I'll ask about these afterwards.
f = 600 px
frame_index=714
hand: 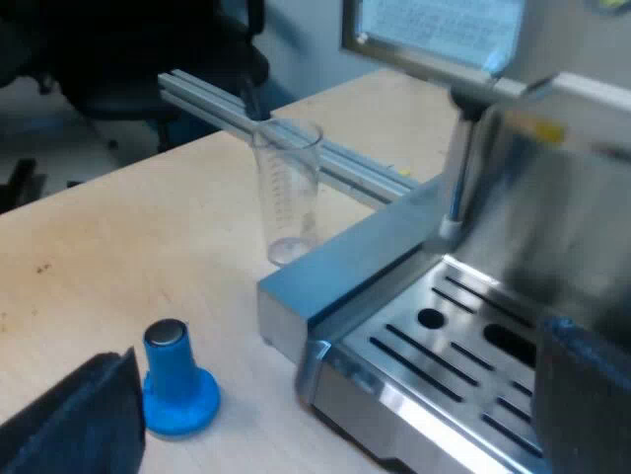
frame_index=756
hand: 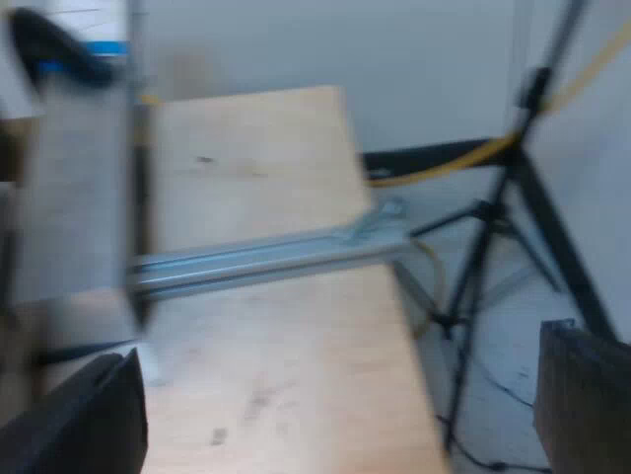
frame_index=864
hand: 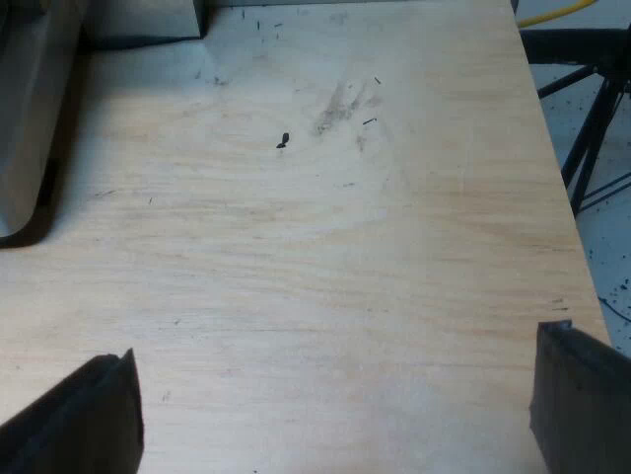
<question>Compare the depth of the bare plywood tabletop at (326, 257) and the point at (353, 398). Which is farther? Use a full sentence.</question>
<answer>Looking at the bare plywood tabletop at (326, 257) and the point at (353, 398), the one further back is the bare plywood tabletop at (326, 257).</answer>
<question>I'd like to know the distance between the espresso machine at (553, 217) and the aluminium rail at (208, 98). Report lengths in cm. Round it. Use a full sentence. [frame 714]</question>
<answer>Between the espresso machine at (553, 217) and the aluminium rail at (208, 98), the distance is 45 centimetres.</answer>
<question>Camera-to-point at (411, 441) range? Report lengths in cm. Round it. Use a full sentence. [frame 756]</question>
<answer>From where the picture was taken, the point at (411, 441) is about 46 centimetres away.</answer>
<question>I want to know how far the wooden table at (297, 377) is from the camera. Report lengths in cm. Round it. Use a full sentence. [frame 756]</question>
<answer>The camera sees the wooden table at (297, 377) at a depth of 49 centimetres.</answer>
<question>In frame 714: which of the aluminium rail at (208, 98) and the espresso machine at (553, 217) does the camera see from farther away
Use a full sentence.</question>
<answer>In terms of distance to the camera, between the aluminium rail at (208, 98) and the espresso machine at (553, 217) the larger belongs to the aluminium rail.</answer>
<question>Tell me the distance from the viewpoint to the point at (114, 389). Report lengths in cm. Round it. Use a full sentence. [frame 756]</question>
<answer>The image puts the point at (114, 389) at a depth of 9 centimetres.</answer>
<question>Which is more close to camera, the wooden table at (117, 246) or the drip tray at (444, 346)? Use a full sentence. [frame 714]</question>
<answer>Between the wooden table at (117, 246) and the drip tray at (444, 346), the one more in the foreground is the drip tray.</answer>
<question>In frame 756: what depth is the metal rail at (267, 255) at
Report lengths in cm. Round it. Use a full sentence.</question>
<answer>Judging by eye, the metal rail at (267, 255) is 53 centimetres from the camera.</answer>
